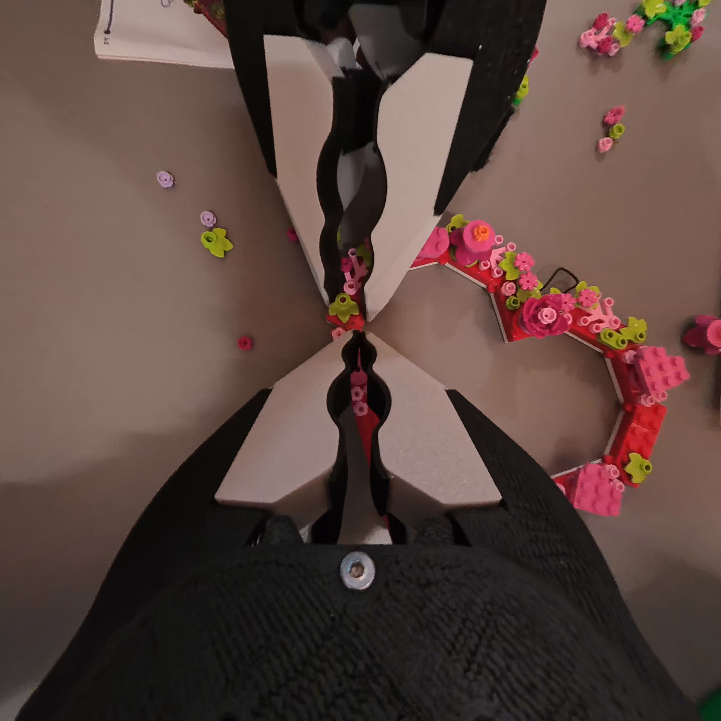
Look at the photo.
Guess how far the spot at (253, 412) is from the lens.
3.5 in.
Guess how far the spot at (285, 42) is from the lens.
3.7 in.
Guess how far the spot at (529, 391) is from the lens.
6.8 in.
Guess how far the spot at (613, 455) is from the lens.
6.6 in.
Guess how far the spot at (676, 295) is from the lens.
7.2 in.
Guess how far the spot at (230, 196) is from the lens.
6.6 in.
What is the distance between the camera and the spot at (463, 271)?
6.7 in.
